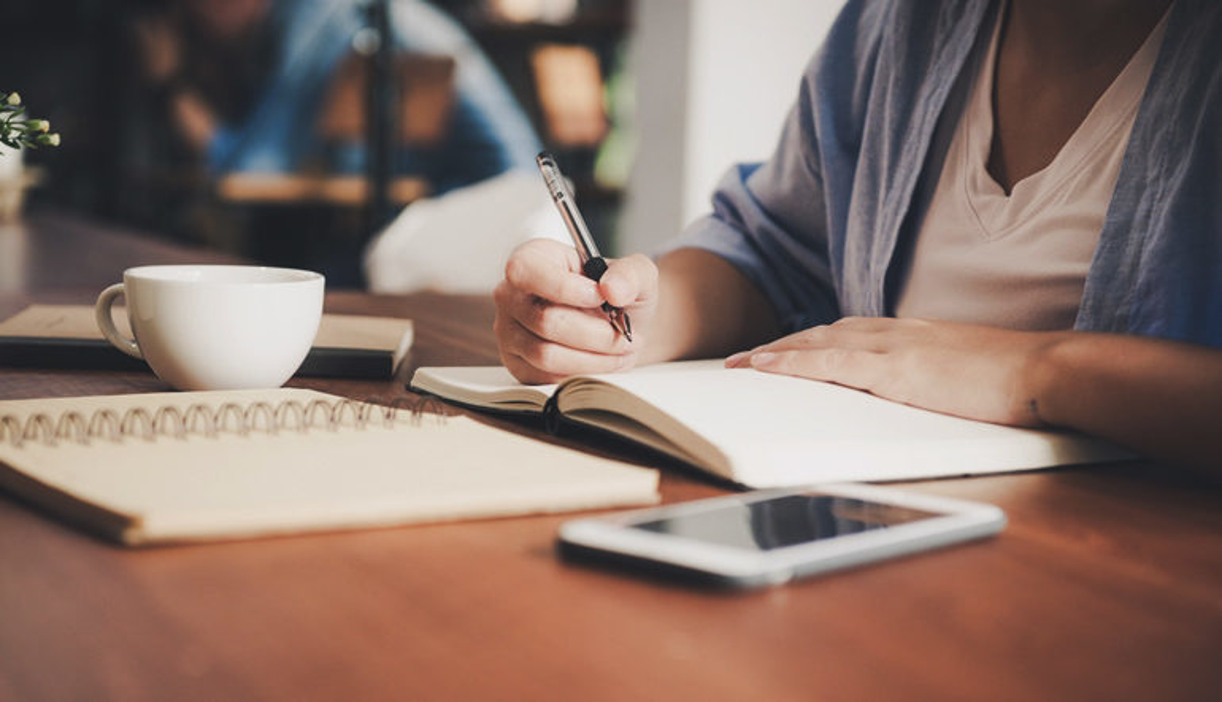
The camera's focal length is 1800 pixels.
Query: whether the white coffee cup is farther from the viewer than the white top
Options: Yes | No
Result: No
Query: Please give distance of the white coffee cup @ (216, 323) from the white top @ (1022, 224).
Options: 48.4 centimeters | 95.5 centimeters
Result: 48.4 centimeters
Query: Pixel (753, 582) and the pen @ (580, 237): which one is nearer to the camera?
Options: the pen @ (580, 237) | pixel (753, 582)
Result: pixel (753, 582)
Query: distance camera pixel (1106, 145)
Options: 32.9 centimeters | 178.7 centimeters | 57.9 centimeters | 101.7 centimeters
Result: 101.7 centimeters
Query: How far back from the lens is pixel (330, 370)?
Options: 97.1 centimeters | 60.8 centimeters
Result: 97.1 centimeters
